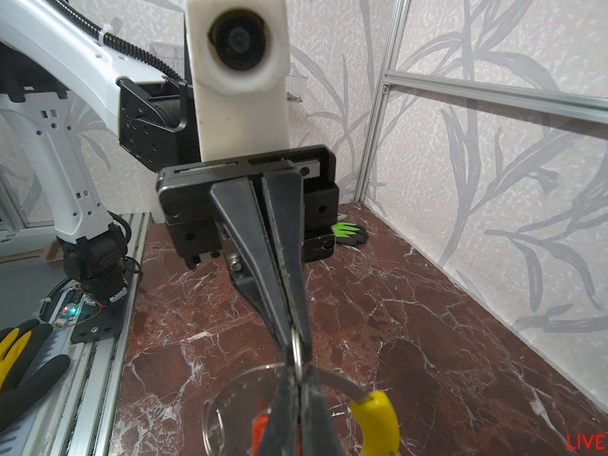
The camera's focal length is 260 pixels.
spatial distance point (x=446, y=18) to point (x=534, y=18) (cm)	20.0
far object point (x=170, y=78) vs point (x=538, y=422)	point (x=538, y=422)
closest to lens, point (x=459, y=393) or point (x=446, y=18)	point (x=459, y=393)
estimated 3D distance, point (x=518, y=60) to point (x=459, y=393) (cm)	58.6
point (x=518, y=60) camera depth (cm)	51.4
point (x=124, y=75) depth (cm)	22.3
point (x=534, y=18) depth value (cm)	48.7
